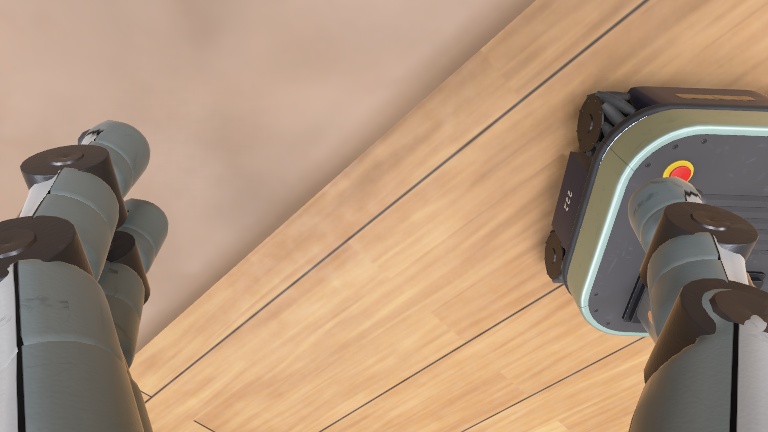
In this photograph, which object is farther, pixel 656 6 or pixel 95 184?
pixel 656 6

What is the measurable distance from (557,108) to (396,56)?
2.971 feet

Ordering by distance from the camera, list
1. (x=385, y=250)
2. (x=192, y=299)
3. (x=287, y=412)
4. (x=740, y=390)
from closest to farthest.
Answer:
(x=740, y=390)
(x=192, y=299)
(x=385, y=250)
(x=287, y=412)

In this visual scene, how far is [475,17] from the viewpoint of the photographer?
0.145m

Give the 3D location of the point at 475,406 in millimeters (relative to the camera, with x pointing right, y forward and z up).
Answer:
(291, 1466, -606)

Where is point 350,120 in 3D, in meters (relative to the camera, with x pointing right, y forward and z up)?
(-0.012, 0.162, 0.034)

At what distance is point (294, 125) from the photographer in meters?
0.162

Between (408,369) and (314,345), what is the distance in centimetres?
29.1

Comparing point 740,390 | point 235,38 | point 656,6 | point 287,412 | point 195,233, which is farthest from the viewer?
point 287,412

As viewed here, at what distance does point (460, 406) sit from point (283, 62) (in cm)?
149.6

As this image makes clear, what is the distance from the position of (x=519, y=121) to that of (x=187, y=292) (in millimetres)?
891

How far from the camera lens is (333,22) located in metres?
0.145

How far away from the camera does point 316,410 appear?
1.487 meters

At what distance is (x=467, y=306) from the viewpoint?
124.9cm

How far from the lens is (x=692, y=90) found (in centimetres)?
88.5

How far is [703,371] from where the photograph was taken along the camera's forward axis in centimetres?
6.6

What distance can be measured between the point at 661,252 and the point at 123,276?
0.391ft

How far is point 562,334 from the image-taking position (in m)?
1.299

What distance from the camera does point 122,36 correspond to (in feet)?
0.484

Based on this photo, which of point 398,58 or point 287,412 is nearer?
point 398,58

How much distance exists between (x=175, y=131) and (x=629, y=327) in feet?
3.284

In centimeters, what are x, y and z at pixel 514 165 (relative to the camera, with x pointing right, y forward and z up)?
(29.2, 103.2, 11.3)
